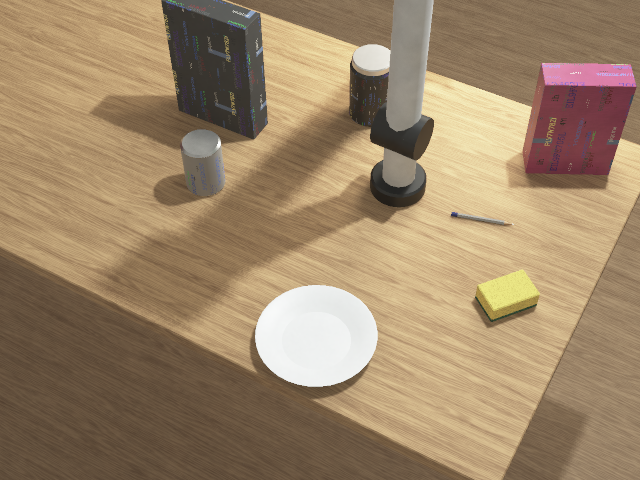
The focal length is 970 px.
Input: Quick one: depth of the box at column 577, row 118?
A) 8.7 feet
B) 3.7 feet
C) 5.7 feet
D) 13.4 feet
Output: C)
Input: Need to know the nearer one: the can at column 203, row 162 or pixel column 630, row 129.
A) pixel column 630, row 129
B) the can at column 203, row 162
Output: B)
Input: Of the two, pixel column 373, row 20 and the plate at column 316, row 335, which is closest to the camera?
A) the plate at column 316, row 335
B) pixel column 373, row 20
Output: A)
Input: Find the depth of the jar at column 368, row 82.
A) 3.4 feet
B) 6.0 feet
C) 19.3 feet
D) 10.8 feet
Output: B)
